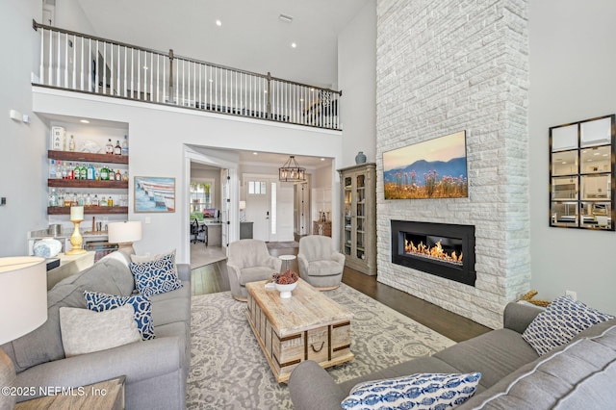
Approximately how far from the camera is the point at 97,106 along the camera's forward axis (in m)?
4.35

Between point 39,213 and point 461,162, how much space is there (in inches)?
255

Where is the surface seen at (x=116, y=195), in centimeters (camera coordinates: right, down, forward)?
(-371, -18, 499)

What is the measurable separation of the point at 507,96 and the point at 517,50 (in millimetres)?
612

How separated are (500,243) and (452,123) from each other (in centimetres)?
168

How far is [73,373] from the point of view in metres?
1.26

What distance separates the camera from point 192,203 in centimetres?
1084

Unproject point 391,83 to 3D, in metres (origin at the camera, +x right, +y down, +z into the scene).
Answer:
(1.48, -2.16, 4.56)

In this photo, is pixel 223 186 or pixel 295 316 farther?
pixel 223 186

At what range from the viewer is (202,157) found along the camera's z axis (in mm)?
5586

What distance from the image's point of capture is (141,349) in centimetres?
142

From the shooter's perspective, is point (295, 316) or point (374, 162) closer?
point (295, 316)

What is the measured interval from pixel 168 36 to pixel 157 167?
3.90 metres

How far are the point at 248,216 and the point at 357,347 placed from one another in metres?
7.45

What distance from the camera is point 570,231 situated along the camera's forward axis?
9.01 feet

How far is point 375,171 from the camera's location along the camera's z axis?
17.0ft

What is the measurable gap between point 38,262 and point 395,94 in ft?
15.8

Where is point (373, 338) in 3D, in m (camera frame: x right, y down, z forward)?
(0.70, 1.42, 2.73)

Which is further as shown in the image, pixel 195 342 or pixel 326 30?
pixel 326 30

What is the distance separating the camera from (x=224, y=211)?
745 centimetres

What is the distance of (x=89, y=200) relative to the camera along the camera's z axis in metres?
4.77

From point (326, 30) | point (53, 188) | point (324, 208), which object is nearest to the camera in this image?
point (53, 188)

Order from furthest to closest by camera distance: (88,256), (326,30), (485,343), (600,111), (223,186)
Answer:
(223,186)
(326,30)
(88,256)
(600,111)
(485,343)
